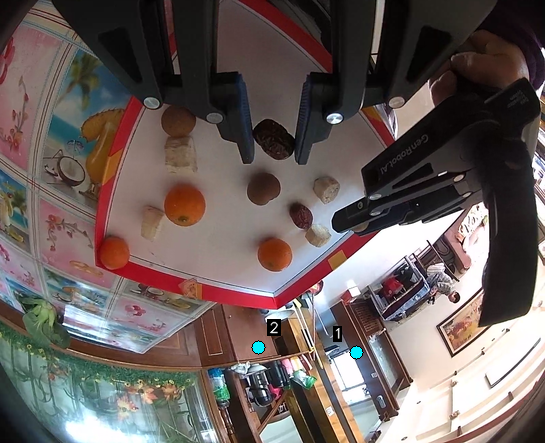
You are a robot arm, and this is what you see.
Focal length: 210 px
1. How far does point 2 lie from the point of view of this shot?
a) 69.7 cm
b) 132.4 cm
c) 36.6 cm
b
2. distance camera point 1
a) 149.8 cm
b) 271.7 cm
b
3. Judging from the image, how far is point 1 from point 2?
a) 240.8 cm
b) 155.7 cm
a
